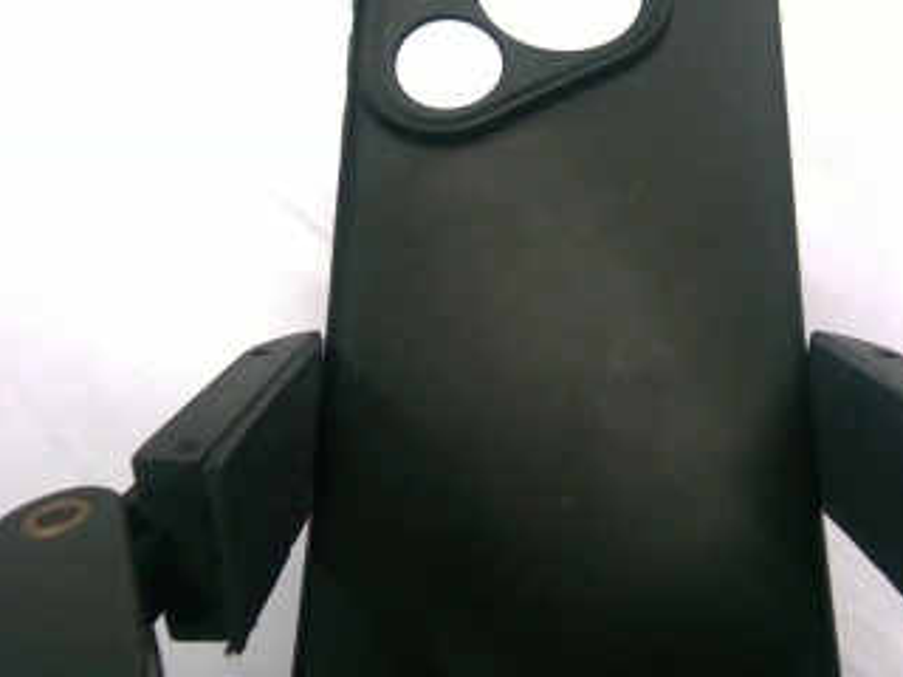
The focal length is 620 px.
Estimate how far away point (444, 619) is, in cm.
7.7
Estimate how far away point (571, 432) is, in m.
0.08
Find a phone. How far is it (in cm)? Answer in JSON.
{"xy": [565, 523], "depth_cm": 8.0}
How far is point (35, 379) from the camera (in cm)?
17.9
